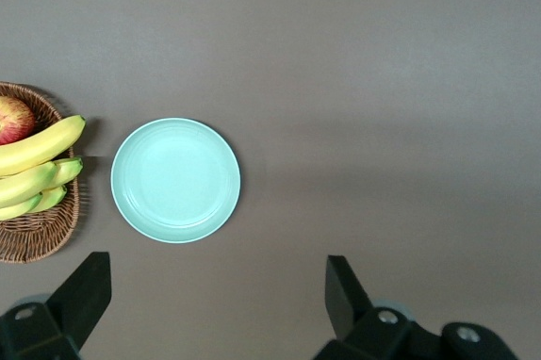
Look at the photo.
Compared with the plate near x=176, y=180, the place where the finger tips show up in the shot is lower.
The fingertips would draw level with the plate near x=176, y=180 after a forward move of 41.3 cm.
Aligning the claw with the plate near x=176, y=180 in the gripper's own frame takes 9.4 cm left and 4.2 cm down.
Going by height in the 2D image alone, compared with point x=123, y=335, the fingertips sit higher.
